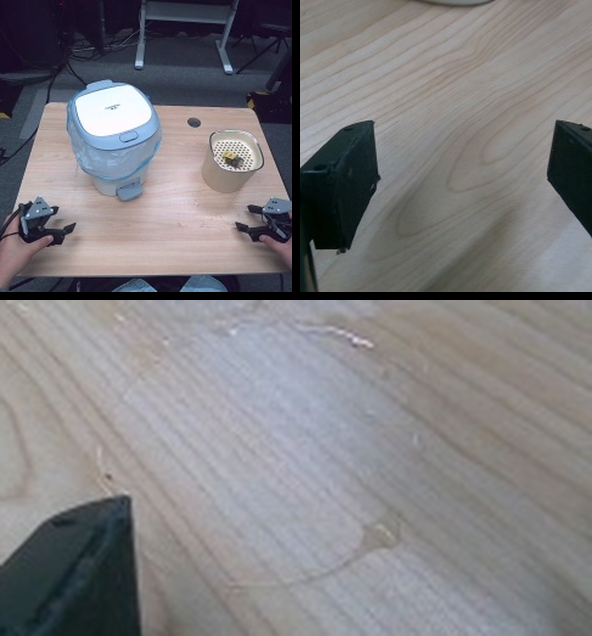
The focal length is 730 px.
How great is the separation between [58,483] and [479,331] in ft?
0.260

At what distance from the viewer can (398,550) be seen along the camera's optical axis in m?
0.112

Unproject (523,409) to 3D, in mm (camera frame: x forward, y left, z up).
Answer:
(126, -39, 10)

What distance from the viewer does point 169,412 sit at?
0.127 metres

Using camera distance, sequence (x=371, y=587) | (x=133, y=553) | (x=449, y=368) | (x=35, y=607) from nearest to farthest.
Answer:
(x=35, y=607) → (x=133, y=553) → (x=371, y=587) → (x=449, y=368)

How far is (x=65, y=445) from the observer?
0.124 meters

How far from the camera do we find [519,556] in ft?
0.364

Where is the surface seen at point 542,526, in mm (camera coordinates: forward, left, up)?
(114, -39, -9)

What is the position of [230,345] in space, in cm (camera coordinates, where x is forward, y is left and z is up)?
(13.5, 1.2, 2.2)

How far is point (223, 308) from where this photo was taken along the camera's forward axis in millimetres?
140

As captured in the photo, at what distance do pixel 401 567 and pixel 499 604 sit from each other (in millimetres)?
15

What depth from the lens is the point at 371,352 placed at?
0.437 ft

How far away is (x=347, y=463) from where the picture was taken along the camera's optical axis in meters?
0.121

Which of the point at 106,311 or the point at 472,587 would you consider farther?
the point at 106,311

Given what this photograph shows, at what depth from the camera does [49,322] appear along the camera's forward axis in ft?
0.455

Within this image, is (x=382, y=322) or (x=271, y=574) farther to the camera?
(x=382, y=322)

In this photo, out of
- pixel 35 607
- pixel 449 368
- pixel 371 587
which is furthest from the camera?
pixel 449 368

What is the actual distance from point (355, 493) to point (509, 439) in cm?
2.8

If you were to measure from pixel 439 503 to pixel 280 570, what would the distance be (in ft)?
0.090

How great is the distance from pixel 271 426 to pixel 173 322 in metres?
0.030

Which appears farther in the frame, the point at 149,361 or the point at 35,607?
the point at 149,361

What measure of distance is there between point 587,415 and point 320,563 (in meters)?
0.054

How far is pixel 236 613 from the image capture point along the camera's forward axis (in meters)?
0.107
